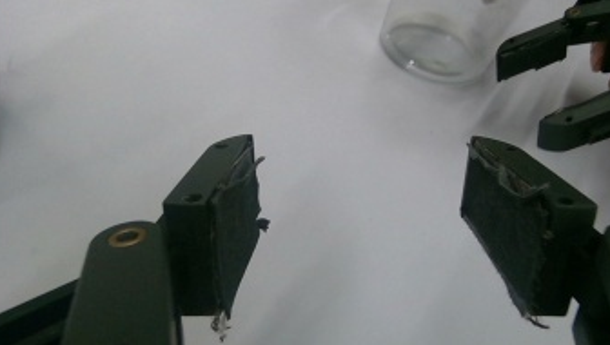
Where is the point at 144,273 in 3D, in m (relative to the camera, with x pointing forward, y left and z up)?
(0.066, 0.026, -0.016)

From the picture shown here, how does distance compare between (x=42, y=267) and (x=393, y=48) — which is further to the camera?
(x=393, y=48)

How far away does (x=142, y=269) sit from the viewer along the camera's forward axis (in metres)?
0.067

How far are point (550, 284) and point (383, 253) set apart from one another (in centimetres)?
10.4

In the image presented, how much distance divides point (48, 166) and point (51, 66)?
6.7 cm

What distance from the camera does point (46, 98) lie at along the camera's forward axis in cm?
20.2

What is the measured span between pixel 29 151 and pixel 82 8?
11.2 cm

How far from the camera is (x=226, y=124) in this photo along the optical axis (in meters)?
0.210

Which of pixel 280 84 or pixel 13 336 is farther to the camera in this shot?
pixel 280 84

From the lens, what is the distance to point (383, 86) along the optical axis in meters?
0.248

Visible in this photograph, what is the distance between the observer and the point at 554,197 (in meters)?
0.073

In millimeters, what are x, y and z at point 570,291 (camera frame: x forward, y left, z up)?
(74, -53, -24)

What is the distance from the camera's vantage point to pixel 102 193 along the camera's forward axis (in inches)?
6.93

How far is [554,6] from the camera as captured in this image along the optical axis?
360 millimetres

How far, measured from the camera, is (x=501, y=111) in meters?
0.251

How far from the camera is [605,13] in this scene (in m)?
0.191

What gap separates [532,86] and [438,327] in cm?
20.5

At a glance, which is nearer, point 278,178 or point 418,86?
point 278,178

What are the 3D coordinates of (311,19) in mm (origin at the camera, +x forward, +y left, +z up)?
(280, -5, 109)

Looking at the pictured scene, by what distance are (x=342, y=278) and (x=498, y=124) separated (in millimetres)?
152

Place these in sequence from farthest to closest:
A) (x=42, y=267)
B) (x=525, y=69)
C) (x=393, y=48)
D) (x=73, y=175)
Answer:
1. (x=393, y=48)
2. (x=525, y=69)
3. (x=73, y=175)
4. (x=42, y=267)

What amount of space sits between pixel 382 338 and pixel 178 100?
0.155 metres

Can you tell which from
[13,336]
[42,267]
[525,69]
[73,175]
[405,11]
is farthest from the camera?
[405,11]
